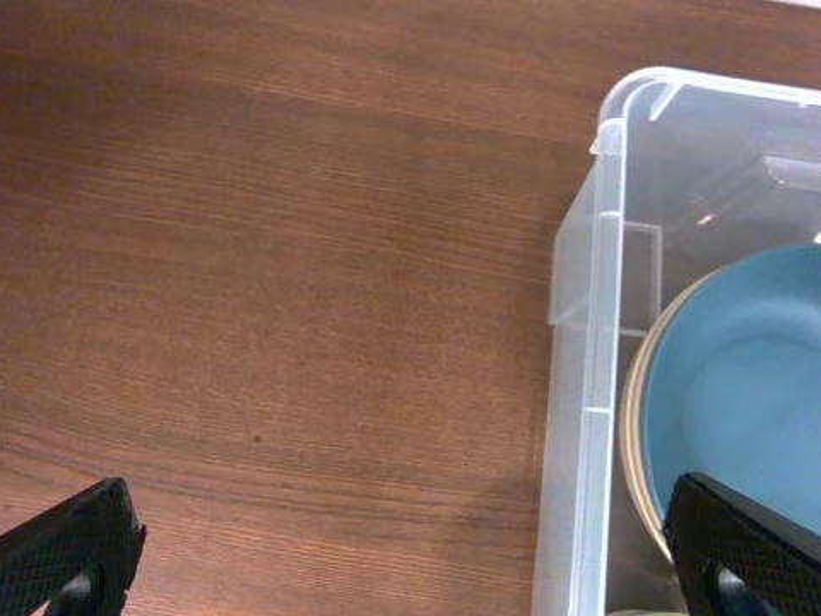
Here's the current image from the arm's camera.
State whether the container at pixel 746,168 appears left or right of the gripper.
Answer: right
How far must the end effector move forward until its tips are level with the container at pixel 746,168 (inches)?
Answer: 8.7 inches
